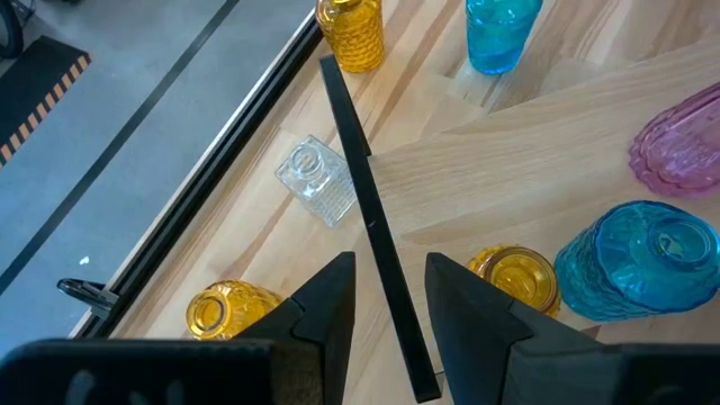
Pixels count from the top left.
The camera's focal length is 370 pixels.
Input: In a depth image where larger numbers mean farther from the camera, which would have the smaller value, the small amber vase located at column 233, row 303 or the yellow vase located at column 513, row 268? Answer in JSON.
Output: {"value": "the yellow vase"}
Input: If every pixel's y is replaced by the image height minus y, which side of the yellow vase located at column 513, row 268 does the small amber vase located at column 233, row 303 land on, right or left? Answer in JSON.
Output: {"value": "left"}
